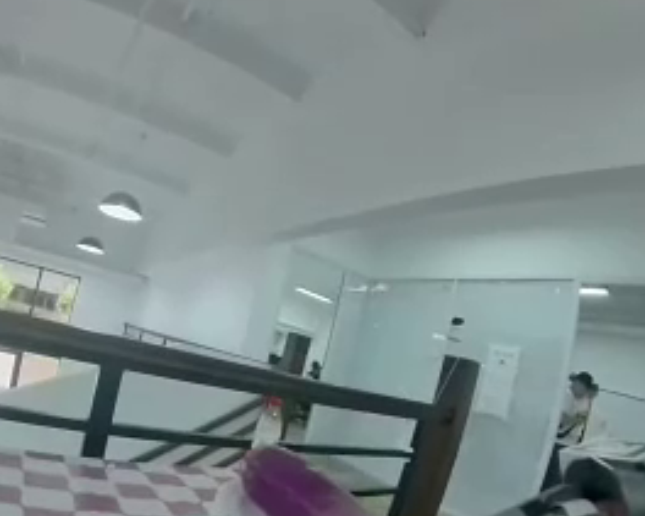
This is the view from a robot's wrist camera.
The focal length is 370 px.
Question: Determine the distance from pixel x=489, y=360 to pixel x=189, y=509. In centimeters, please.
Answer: approx. 389.6 cm

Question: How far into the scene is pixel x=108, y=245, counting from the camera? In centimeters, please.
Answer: approx. 534.8 cm

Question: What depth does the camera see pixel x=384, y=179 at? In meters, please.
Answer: approx. 2.889 m

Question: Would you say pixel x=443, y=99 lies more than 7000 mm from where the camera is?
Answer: no

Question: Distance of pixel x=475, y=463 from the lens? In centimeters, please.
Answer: approx. 350.0 cm

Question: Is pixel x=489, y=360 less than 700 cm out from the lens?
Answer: yes

